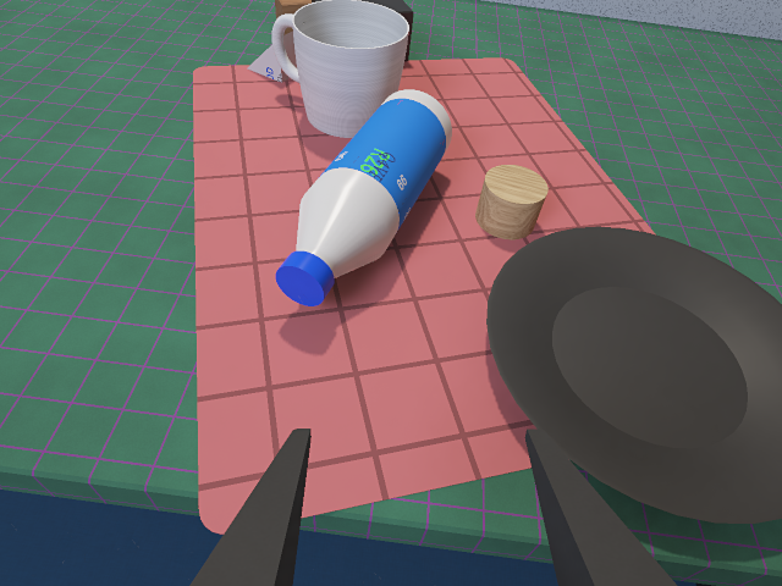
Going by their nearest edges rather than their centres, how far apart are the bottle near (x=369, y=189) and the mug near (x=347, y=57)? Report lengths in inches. 0.6
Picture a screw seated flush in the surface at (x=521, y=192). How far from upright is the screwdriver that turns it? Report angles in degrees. 0
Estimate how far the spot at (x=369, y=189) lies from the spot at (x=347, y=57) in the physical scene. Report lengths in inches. 5.4
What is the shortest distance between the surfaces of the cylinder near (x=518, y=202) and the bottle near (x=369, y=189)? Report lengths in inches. 1.4
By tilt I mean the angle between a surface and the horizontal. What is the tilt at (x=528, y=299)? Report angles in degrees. 20
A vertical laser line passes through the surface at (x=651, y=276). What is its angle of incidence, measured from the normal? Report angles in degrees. 22
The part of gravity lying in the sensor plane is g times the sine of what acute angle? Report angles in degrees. 42
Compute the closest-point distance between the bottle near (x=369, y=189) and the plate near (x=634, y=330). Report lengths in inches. 2.7
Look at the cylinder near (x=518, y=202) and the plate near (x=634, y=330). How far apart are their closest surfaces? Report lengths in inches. 0.7
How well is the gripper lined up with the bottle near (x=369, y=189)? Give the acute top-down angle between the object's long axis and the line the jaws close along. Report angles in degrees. 68
